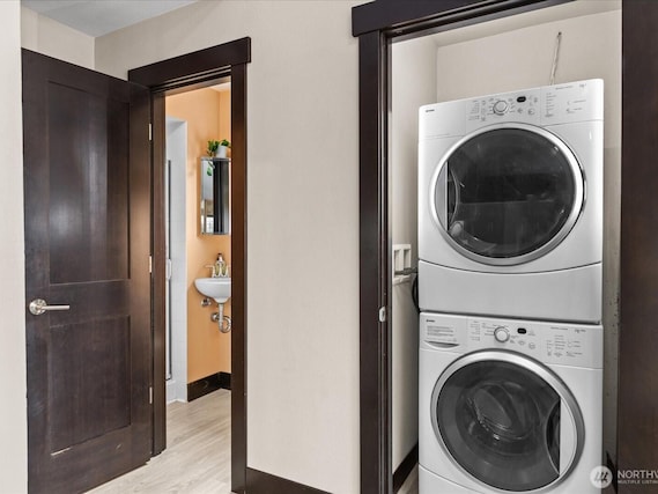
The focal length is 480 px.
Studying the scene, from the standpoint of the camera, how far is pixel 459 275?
7.15 ft

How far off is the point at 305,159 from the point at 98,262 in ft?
3.77

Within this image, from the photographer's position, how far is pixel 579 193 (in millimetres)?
1932

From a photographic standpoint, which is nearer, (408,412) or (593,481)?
(593,481)

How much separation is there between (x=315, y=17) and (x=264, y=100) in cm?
41

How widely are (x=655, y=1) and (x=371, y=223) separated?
1.11m

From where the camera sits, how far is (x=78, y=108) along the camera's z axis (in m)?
2.25

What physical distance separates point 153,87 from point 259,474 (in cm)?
206

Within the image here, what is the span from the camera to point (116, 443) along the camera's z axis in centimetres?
241

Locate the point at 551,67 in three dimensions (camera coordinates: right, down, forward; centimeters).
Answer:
(134, -108, 288)

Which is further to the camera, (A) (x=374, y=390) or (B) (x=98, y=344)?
(B) (x=98, y=344)

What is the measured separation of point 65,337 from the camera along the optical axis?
2.21m

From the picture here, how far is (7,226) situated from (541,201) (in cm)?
193

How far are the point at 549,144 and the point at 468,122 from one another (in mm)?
357

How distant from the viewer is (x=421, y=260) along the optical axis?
2.28 meters

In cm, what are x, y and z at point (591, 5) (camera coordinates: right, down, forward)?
(145, -134, 265)

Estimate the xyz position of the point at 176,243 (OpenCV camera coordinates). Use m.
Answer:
(-1.16, -0.03, 3.62)

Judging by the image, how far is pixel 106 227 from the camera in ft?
7.76

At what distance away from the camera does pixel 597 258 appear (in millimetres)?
1916

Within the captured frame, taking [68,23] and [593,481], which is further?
[68,23]

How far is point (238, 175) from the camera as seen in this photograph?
2.25 metres
